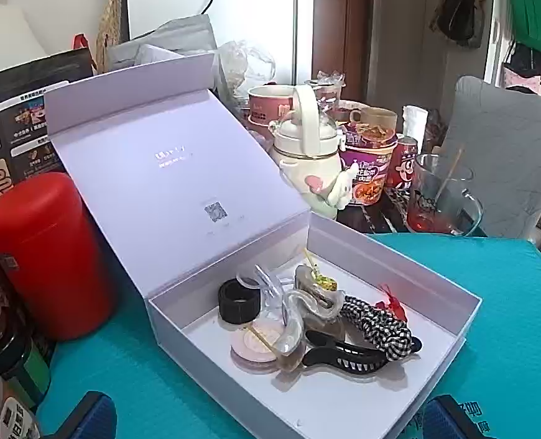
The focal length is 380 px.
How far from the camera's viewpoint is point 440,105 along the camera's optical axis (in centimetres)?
238.9

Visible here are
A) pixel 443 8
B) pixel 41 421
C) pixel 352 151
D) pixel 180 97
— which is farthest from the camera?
pixel 443 8

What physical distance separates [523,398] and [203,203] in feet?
1.236

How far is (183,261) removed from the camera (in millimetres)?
344

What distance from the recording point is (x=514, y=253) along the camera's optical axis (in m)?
0.453

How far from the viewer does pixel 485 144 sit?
0.831 meters

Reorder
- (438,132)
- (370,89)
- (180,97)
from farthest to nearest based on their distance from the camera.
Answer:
(370,89) > (438,132) > (180,97)

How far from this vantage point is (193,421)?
0.884 ft

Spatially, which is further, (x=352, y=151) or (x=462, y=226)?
(x=352, y=151)

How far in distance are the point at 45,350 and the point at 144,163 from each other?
0.732 ft

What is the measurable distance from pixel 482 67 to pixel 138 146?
194.8cm

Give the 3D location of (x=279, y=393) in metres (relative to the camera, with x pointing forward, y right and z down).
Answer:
(0.293, 0.008, 0.144)

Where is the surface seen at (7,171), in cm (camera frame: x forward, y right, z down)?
(33.4, -27.5, -6.4)

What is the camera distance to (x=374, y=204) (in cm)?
60.9

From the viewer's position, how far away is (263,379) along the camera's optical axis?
12.06 inches

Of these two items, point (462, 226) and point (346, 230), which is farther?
point (462, 226)

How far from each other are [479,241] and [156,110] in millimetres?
454

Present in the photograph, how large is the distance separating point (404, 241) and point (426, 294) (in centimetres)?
12.7

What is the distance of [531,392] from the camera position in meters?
0.281

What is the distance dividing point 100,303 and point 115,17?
1.960ft

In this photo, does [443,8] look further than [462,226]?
Yes

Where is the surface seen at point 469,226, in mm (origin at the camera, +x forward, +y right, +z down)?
(473, 271, 1)

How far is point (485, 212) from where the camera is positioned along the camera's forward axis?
78.7 centimetres
